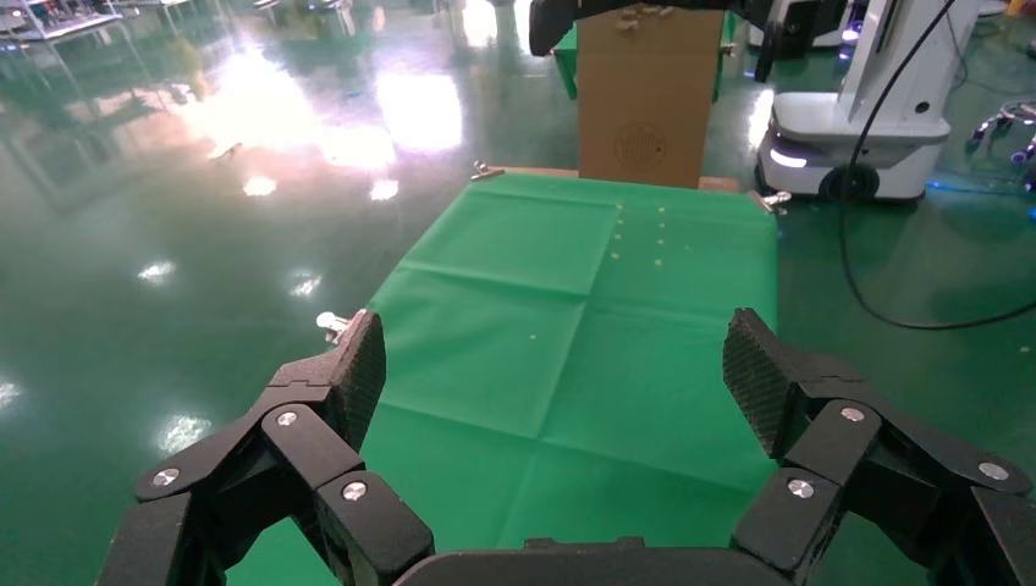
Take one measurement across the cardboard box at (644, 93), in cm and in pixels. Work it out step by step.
True size ≈ 36.5 cm
Endpoints: (579, 89), (711, 99)
Size in pixels = √((711 - 579)² + (99 - 89)²) = 132 px
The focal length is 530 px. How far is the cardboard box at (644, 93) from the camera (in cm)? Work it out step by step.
Depth = focal length · true size / size in pixels = 530 · 36.5 / 132 = 146.6 cm
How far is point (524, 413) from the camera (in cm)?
64.1
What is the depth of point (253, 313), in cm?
178.7
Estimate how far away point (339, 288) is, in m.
1.88
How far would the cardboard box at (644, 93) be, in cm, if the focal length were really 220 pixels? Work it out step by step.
Depth = focal length · true size / size in pixels = 220 · 36.5 / 132 = 60.8 cm
